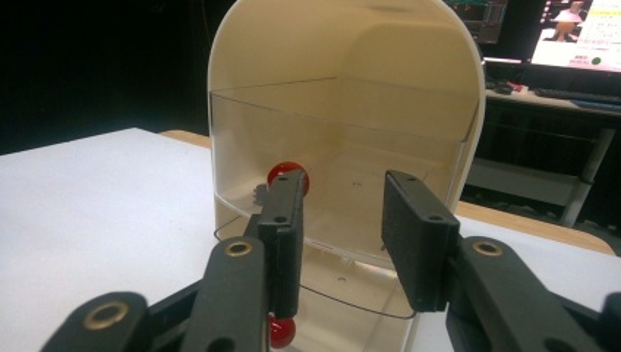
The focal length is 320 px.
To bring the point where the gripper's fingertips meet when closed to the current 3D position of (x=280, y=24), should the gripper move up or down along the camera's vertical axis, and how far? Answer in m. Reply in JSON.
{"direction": "up", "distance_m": 0.092}

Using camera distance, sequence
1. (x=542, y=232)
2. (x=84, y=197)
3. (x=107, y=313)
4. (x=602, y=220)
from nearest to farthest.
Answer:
1. (x=107, y=313)
2. (x=84, y=197)
3. (x=542, y=232)
4. (x=602, y=220)

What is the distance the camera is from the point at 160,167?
0.483m

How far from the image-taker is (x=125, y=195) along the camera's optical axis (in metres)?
0.388

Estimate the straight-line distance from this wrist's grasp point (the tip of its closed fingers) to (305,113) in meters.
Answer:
0.148

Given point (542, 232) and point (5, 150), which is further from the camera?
point (5, 150)

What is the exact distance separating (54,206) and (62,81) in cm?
94.8

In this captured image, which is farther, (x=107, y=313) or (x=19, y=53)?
(x=19, y=53)

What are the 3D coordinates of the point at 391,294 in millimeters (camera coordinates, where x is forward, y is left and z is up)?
(245, -62, -91)

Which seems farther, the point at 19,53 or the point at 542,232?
the point at 19,53

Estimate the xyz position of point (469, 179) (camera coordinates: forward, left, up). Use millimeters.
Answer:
(1654, -826, -20)

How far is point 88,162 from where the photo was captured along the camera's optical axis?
18.61 inches

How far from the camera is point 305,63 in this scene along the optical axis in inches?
9.14

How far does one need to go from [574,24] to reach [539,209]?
0.930 meters

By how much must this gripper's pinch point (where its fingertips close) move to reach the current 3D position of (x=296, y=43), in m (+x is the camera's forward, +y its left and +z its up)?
(0.097, 0.018, 0.094)

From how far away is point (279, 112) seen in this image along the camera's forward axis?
21.1 cm

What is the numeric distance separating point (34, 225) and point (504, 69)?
166.5 centimetres

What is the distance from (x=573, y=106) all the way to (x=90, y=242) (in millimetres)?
1323

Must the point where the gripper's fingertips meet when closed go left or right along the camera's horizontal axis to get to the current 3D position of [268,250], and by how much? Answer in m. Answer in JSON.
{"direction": "left", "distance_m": 0.018}

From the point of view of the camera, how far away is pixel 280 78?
0.701 feet

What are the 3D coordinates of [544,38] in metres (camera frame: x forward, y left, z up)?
(1.323, -0.977, 0.573)

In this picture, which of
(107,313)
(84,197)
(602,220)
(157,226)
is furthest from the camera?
(602,220)

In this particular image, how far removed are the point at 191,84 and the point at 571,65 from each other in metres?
1.757

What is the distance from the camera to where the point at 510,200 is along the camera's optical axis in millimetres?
1803

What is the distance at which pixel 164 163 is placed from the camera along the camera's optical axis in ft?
1.644

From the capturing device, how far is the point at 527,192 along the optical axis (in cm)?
155.2

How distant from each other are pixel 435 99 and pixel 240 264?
235 mm
